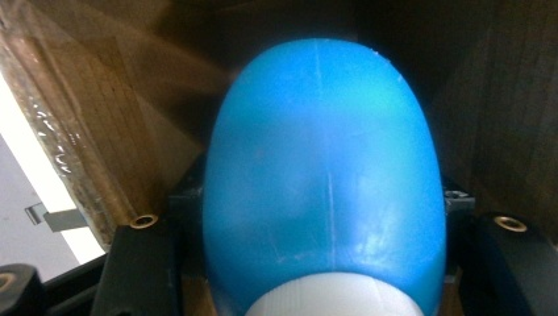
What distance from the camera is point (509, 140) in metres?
0.07

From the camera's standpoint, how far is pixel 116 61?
68 mm

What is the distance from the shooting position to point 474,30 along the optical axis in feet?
0.27

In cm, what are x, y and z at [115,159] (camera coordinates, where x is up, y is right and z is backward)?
(0.0, -3.7, -6.4)

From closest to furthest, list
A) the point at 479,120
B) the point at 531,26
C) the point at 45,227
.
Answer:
1. the point at 531,26
2. the point at 479,120
3. the point at 45,227

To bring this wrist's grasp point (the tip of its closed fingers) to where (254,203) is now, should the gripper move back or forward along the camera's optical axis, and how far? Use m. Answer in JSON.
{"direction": "back", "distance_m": 0.044}

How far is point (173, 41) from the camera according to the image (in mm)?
104

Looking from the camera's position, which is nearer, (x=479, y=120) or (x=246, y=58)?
(x=479, y=120)

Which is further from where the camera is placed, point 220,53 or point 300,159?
point 220,53

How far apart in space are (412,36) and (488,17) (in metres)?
0.05

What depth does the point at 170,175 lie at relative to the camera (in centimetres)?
8.1

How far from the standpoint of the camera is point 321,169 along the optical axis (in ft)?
0.22

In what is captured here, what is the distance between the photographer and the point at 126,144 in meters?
0.07

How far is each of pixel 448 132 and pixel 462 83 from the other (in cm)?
1.9

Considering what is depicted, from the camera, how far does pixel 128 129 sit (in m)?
0.07

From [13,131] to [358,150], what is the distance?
0.993 feet

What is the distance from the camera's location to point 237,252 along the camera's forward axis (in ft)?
0.23

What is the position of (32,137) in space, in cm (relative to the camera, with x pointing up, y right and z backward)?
(1.8, -21.4, -24.6)

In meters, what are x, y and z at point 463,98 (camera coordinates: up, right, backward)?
(0.019, 0.058, -0.090)

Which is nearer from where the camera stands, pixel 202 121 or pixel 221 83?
pixel 202 121

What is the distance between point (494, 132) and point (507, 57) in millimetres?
20

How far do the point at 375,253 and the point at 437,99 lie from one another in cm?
7.0

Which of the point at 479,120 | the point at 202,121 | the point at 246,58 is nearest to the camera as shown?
the point at 479,120

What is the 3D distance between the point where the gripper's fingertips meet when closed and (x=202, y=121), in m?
0.05

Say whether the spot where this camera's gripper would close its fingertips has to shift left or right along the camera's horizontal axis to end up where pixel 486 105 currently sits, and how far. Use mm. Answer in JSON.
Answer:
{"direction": "right", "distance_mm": 49}

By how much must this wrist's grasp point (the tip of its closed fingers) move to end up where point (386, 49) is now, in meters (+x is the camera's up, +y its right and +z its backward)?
(0.064, 0.046, -0.034)
